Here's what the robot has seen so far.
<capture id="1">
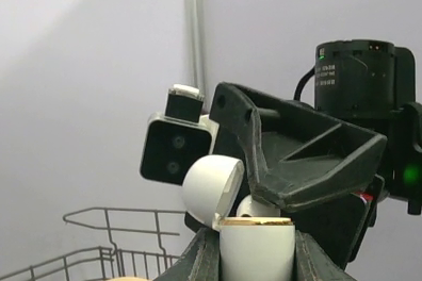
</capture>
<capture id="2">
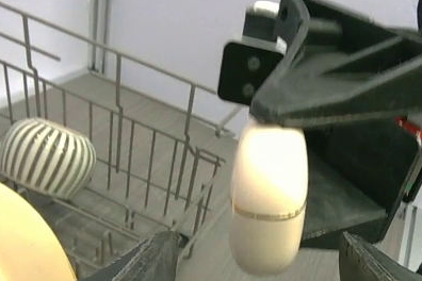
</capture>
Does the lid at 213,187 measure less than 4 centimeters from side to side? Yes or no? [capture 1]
yes
